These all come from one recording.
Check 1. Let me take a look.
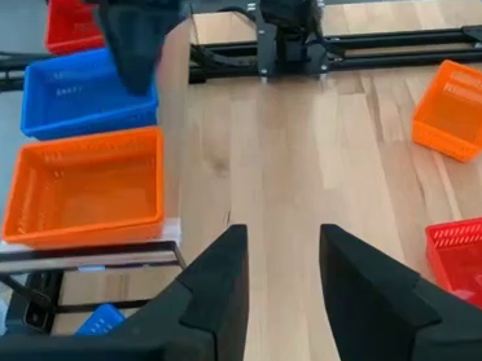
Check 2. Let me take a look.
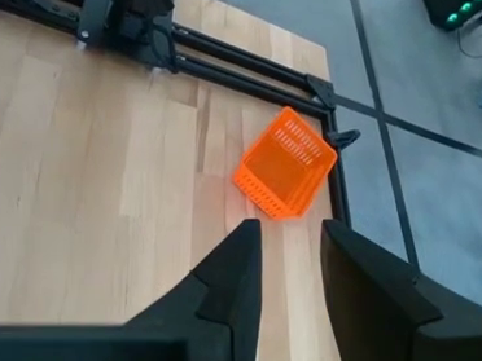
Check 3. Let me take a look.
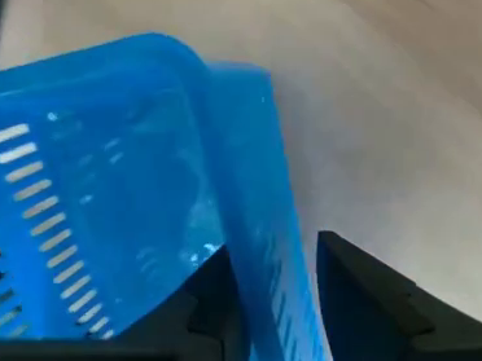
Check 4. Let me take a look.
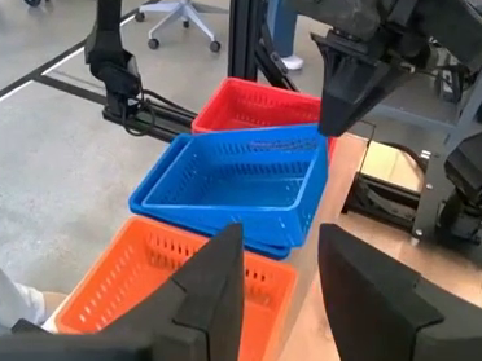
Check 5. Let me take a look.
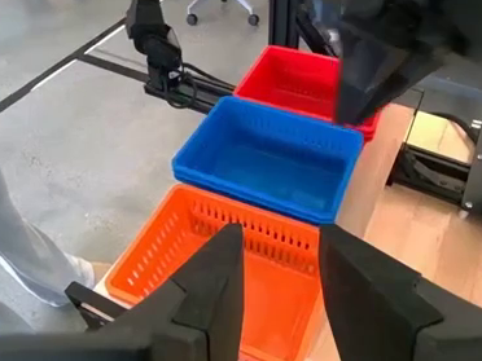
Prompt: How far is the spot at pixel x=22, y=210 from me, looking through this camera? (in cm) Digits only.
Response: 157.0

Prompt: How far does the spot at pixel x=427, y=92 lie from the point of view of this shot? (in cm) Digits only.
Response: 195.7

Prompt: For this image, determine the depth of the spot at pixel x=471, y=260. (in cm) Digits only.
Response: 53.9

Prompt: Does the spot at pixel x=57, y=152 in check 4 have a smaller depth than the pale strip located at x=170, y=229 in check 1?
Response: No

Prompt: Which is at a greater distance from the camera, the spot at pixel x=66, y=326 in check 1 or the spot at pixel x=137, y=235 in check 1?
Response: spot at pixel x=66, y=326 in check 1

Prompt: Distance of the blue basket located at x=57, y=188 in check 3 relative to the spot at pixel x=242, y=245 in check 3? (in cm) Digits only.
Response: 9.9

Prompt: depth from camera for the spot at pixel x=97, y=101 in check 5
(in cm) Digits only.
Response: 197.6

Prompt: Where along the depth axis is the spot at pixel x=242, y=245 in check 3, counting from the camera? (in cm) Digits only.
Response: 7.3

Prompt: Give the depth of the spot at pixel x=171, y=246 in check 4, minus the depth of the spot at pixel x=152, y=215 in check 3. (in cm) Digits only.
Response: 21.4

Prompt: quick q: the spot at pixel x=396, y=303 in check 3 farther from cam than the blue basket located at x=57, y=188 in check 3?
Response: No

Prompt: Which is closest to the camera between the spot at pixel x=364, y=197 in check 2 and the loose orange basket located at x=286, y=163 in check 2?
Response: loose orange basket located at x=286, y=163 in check 2

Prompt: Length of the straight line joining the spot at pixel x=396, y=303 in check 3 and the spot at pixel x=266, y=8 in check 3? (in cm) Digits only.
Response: 7.7

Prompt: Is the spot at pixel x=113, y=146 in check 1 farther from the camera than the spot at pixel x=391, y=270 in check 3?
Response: Yes

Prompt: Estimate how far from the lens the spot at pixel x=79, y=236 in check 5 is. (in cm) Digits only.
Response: 148.1

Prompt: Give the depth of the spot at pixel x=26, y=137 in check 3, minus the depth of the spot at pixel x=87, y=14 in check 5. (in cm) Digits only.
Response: -238.1

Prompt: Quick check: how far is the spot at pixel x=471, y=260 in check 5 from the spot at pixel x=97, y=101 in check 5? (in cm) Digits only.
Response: 180.6

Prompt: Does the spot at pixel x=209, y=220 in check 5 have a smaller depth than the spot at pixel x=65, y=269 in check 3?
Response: No

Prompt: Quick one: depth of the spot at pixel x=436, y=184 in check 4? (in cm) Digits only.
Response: 66.1

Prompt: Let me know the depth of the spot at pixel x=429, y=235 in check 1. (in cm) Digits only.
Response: 52.8

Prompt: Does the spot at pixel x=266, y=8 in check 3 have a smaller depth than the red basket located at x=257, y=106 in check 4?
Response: Yes

